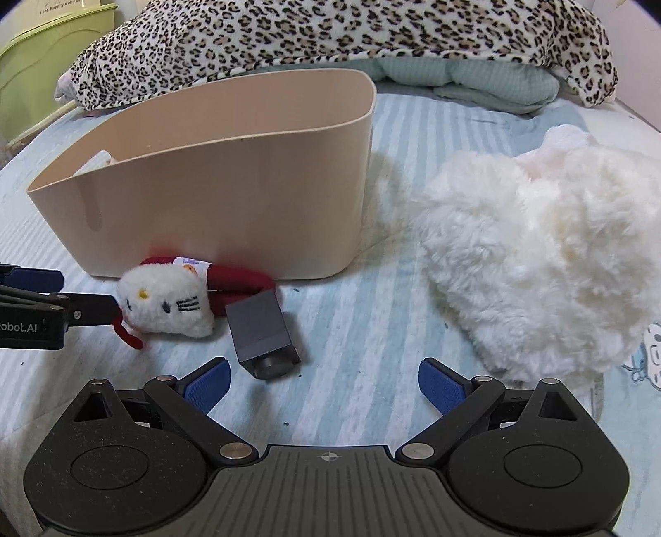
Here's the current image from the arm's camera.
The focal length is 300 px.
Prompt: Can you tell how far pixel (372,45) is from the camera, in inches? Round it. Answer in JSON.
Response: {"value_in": 17}

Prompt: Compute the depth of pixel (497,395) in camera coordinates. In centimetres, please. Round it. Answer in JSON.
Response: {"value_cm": 8}

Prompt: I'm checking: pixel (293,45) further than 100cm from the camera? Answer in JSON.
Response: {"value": false}

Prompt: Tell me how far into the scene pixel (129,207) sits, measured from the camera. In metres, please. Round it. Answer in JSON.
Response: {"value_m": 0.16}

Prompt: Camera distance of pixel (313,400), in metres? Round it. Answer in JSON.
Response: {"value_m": 0.17}

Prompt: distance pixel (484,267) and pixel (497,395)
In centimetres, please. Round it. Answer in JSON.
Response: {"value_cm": 8}

